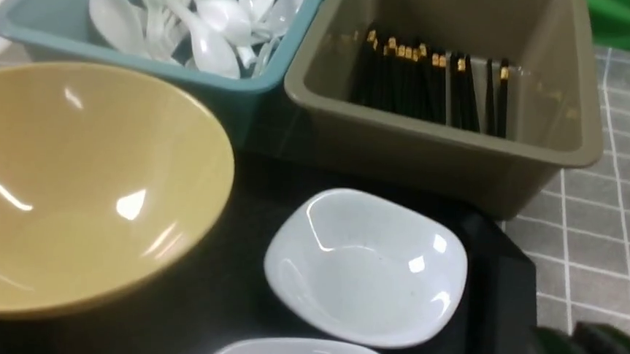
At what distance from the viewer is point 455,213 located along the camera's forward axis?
0.489 m

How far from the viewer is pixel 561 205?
1.725 ft

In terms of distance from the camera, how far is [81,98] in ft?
1.568

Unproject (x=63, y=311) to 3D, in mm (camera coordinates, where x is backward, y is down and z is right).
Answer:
(-338, 68, -128)

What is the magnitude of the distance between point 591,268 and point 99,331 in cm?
33.9

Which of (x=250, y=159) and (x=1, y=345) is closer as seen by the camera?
(x=1, y=345)

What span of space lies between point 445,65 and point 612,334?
1.946ft

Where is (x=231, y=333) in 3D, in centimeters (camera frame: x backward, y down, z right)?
(-40.9, 9.7, -5.2)

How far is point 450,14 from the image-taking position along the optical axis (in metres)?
0.674

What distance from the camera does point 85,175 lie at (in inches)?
18.91

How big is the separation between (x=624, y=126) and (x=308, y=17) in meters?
0.309

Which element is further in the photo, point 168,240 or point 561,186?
point 561,186

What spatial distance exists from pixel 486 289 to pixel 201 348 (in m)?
0.188

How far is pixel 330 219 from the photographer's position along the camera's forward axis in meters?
0.471

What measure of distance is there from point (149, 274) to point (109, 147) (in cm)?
16.0

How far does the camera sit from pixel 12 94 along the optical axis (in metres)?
0.459

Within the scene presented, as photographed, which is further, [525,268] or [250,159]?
[250,159]

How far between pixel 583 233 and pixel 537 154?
0.108 metres

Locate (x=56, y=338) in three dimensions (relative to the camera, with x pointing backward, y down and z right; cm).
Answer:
(-40.4, 9.8, -15.7)

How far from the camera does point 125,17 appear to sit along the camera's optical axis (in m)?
0.628

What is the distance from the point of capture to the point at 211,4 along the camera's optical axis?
0.652m
